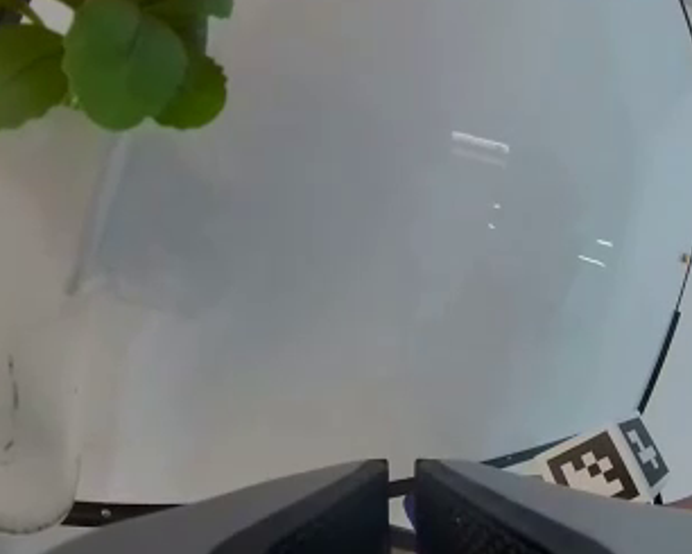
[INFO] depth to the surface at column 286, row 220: 18.4 centimeters
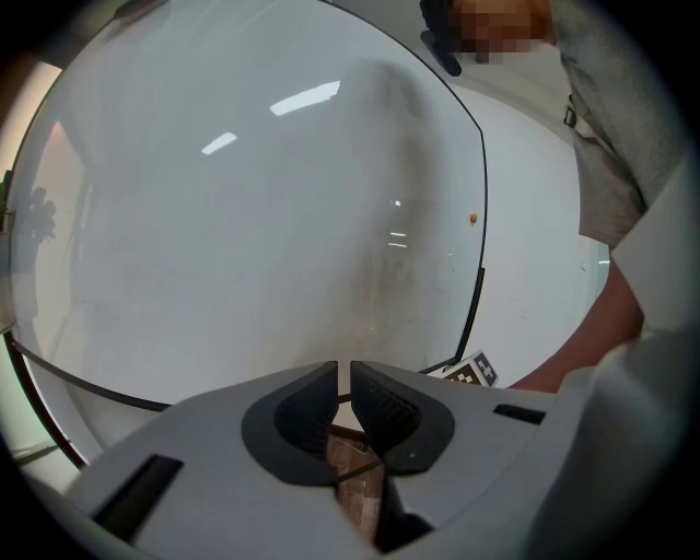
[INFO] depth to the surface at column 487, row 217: 44.8 centimeters
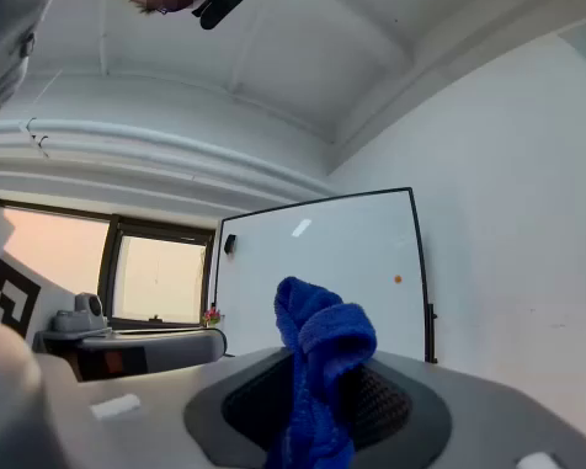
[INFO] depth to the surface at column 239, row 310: 103.8 centimeters
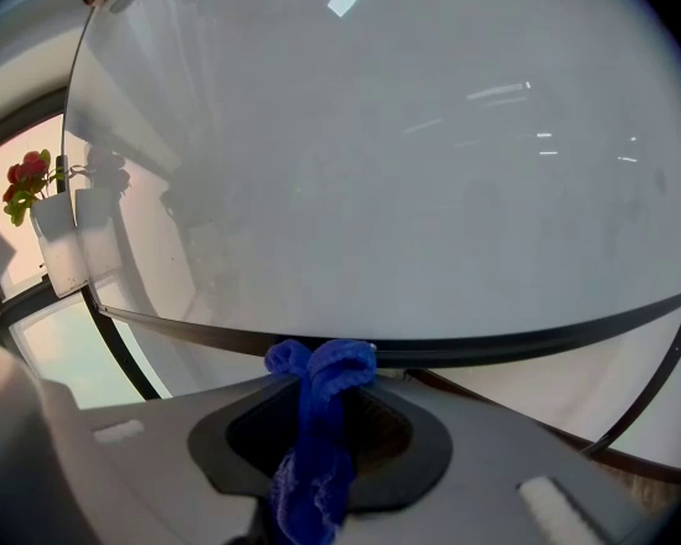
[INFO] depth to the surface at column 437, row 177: 6.6 centimeters
